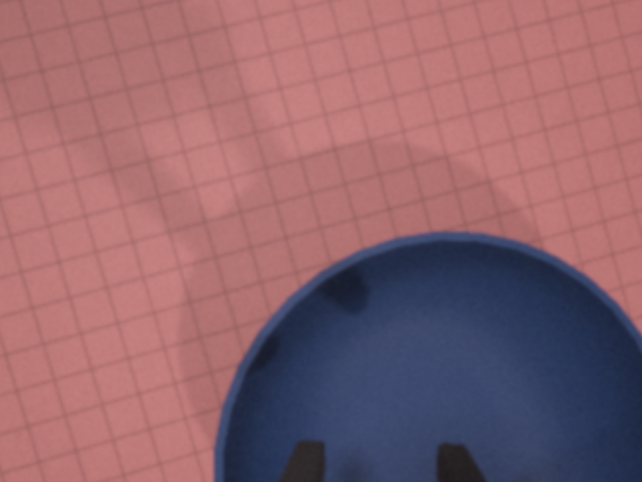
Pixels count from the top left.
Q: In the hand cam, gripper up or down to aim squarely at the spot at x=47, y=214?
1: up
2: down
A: 1
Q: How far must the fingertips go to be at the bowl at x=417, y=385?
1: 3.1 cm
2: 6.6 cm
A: 2
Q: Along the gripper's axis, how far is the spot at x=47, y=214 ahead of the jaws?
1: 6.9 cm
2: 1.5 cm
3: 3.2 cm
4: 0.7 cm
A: 1
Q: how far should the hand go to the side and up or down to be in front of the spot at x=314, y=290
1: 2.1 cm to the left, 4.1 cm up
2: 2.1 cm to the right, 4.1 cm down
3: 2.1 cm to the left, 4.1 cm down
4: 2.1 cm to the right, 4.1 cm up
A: 1
